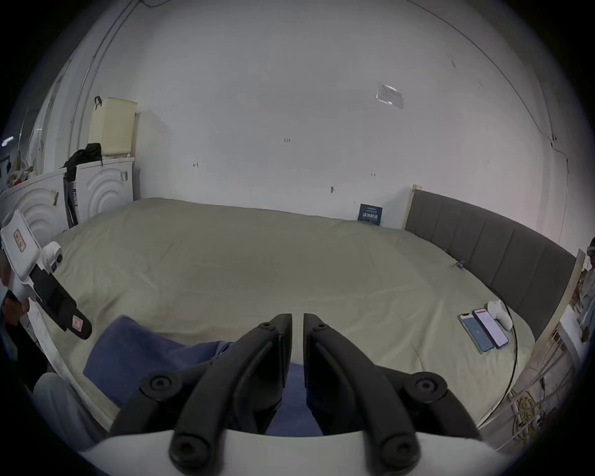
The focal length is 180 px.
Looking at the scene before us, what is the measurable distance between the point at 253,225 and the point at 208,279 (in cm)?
42.6

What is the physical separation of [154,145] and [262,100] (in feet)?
3.050

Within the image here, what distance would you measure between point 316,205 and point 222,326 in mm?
1014

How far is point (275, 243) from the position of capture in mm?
615

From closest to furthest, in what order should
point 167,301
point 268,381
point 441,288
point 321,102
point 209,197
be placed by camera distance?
point 268,381 → point 167,301 → point 441,288 → point 321,102 → point 209,197

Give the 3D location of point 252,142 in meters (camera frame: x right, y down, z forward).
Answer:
(-0.295, -0.625, 1.012)

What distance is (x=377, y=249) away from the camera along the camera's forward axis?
0.674 meters

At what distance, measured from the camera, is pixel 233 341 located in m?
0.240

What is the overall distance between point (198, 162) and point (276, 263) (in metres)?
1.045

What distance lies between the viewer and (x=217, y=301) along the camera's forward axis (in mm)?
312

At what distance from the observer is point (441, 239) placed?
727 millimetres

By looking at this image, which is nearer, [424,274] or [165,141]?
[424,274]

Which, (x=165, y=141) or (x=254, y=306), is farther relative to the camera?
(x=165, y=141)

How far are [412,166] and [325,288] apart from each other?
1.204 m

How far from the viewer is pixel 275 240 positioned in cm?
63.3

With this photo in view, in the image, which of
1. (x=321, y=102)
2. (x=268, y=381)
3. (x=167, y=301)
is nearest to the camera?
(x=268, y=381)

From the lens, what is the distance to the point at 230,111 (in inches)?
36.42

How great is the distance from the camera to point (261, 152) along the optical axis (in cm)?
104.1

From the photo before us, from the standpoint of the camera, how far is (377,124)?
95.9 cm

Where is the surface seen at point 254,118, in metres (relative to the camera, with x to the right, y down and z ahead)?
(-0.281, -0.779, 0.952)

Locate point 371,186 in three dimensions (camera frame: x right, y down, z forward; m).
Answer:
(0.508, -0.361, 1.116)

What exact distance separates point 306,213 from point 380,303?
888 millimetres

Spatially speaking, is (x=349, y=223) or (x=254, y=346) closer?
(x=254, y=346)
